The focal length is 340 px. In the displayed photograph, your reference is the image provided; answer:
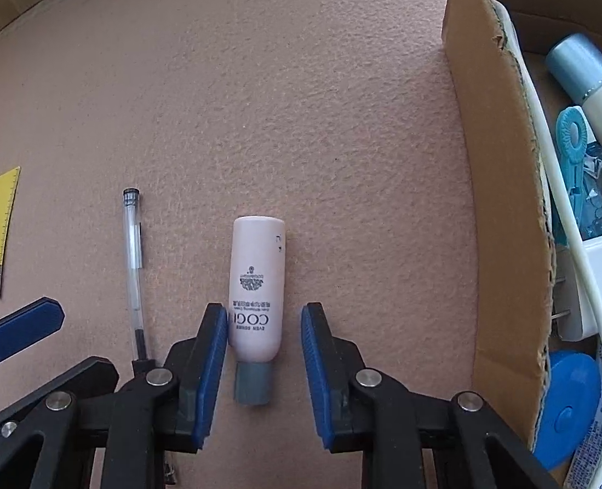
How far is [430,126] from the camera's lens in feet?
0.451

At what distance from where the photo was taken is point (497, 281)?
0.322ft

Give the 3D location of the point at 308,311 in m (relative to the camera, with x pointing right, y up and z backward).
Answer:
(0.003, -0.023, -0.115)

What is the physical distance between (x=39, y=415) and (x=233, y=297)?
0.258ft

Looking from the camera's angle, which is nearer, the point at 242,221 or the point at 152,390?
the point at 152,390

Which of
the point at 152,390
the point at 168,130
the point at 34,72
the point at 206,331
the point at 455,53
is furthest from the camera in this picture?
the point at 34,72

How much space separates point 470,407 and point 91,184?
0.200m

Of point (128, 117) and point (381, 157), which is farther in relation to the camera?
point (128, 117)

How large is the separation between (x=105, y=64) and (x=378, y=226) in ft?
0.678

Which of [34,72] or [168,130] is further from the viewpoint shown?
[34,72]

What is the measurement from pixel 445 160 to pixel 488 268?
5.1cm

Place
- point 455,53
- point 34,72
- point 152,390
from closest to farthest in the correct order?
1. point 152,390
2. point 455,53
3. point 34,72

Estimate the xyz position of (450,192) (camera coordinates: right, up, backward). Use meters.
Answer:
(0.063, 0.021, -0.132)

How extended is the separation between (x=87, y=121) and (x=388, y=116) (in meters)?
0.179

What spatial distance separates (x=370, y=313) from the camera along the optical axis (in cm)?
12.9

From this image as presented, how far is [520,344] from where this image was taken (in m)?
0.074

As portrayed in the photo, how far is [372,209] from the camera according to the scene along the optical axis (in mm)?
136

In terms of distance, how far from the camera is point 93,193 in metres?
0.162

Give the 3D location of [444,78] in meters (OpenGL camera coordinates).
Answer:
(0.072, 0.079, -0.140)

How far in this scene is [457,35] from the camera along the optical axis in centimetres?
11.3

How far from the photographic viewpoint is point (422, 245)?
0.130m

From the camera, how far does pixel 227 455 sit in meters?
0.128

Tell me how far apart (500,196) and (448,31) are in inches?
3.55
